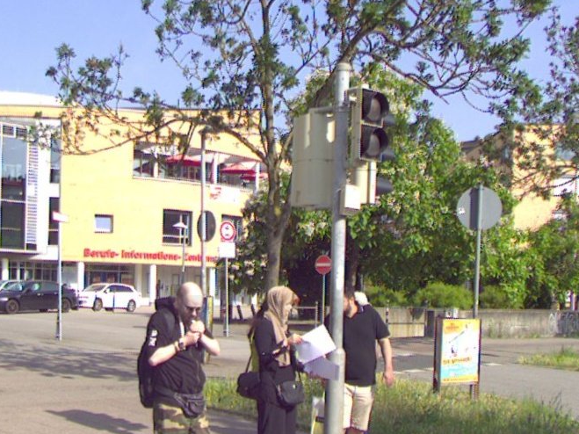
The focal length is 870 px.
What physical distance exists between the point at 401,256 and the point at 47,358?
2026 cm

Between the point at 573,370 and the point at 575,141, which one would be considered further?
the point at 575,141

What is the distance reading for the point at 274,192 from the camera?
30462 mm

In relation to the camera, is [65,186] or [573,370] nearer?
[573,370]

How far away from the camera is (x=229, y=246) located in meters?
26.4

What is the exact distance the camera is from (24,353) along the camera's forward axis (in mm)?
16614

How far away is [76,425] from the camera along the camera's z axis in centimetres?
917

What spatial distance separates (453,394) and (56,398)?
5.57m

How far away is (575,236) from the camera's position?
43.0 m

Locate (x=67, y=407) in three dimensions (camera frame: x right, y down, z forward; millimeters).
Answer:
(-2707, 2224, 10239)

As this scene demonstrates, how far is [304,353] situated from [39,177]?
51571mm

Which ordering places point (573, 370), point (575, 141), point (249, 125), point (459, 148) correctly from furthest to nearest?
point (459, 148)
point (575, 141)
point (573, 370)
point (249, 125)

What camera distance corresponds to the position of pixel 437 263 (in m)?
38.7

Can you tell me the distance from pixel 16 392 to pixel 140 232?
154ft

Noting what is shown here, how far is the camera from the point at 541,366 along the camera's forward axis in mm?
18686

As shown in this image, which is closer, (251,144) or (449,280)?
(251,144)

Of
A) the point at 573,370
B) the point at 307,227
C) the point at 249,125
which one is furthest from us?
the point at 307,227

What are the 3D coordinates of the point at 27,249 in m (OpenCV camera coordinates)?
(-16.89, 1.94, 54.64)

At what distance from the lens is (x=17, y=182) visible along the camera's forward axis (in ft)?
180

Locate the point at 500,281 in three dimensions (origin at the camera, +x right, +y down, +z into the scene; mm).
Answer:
(10371, 3202, 45577)

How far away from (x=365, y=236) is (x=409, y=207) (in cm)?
180

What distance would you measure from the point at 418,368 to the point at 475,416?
6714 mm

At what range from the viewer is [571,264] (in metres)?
45.2
